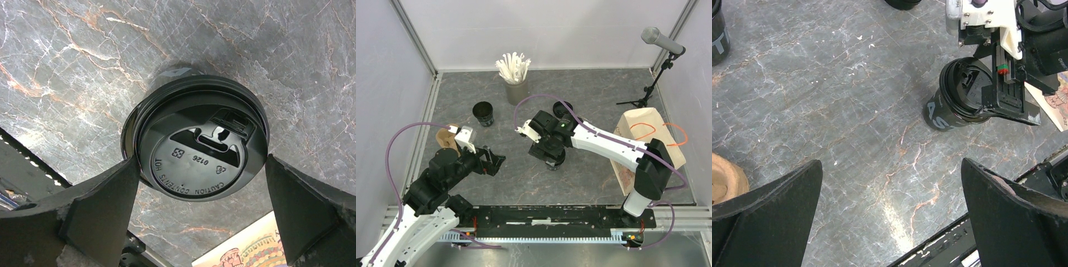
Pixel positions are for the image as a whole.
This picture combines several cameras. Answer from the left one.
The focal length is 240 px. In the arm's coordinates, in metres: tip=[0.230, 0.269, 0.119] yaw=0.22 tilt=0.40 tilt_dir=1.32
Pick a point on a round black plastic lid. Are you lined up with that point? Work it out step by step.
Round black plastic lid: pixel (195, 144)
Spot straight below the gripper: (202, 161)
Offset right in the picture: about -0.003 m
Offset up in the picture: about 0.013 m
Picture right, in the arm's axes = (cos(yaw), sin(yaw)) = (cos(0.22), sin(0.22)) = (0.976, 0.218)
Picture up, in the arm's axes = (-sin(yaw), cos(yaw)) = (-0.218, 0.976)
Move = offset right * picture right + offset up * picture up = -0.003 * (0.976, 0.218) + 0.013 * (-0.218, 0.976) = (-0.006, 0.012) m
Goal = tip + move = (0.230, 0.269) + (-0.006, 0.012) = (0.224, 0.281) m
Distance to move = sqrt((-0.006)^2 + 0.012^2) = 0.013 m
Lined up (within 0.02 m)? 0.013 < 0.02, so yes
